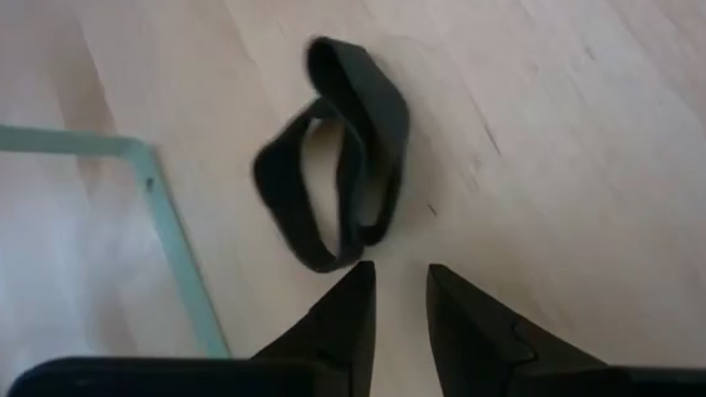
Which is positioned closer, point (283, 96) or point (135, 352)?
point (283, 96)

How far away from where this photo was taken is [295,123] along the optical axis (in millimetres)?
127

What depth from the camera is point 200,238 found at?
16.2 centimetres

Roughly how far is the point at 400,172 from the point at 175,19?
0.418 feet

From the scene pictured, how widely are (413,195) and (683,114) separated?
0.063 meters

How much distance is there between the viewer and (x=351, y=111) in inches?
4.19

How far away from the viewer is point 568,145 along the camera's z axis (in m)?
0.094

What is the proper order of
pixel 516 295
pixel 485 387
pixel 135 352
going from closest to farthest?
1. pixel 485 387
2. pixel 516 295
3. pixel 135 352

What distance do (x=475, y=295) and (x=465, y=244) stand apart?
0.084 feet

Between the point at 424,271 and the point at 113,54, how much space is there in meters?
0.183

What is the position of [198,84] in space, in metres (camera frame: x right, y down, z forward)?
(-0.061, -0.045, 0.163)

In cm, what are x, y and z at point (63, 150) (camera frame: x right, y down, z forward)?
(-11.1, -1.9, 15.7)

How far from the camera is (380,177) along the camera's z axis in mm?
111

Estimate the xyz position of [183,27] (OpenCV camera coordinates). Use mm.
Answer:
(-70, -71, 170)

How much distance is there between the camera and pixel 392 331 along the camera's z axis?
0.117 m

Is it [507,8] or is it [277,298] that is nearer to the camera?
[507,8]

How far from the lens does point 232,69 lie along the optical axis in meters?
0.153

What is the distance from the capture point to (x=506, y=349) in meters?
0.062

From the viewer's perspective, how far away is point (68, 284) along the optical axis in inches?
9.00

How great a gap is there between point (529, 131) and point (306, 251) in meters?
0.071

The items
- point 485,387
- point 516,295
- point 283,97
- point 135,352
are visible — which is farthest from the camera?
point 135,352

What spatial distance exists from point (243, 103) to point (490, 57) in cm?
8.8

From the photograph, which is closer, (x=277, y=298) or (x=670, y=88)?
(x=670, y=88)
